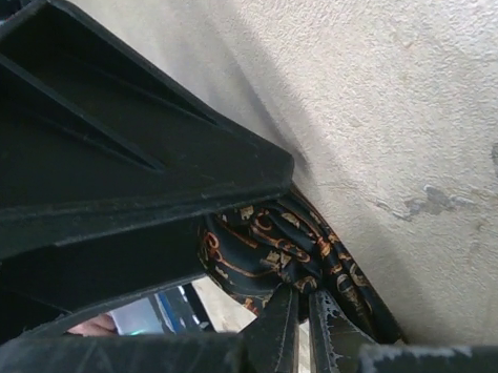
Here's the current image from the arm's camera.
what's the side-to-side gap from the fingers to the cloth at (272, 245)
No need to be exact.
Left by 0.01 m
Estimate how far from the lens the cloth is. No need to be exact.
0.14 m
